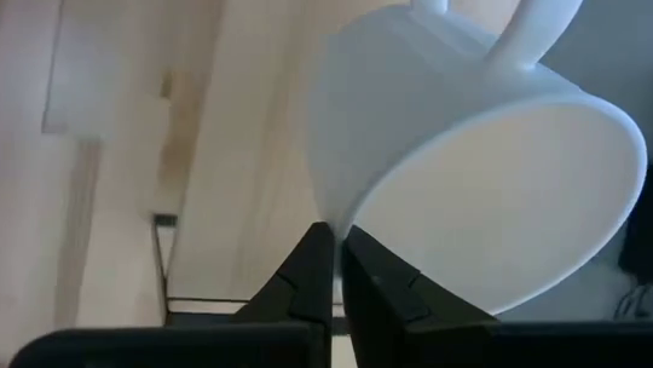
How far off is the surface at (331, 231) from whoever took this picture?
From where the picture was taken, the surface at (331, 231) is about 9.9 cm away.
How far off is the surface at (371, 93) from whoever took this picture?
From where the picture was taken, the surface at (371, 93) is about 11.4 cm away.
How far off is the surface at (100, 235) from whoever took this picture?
From where the picture was taken, the surface at (100, 235) is about 31.4 cm away.
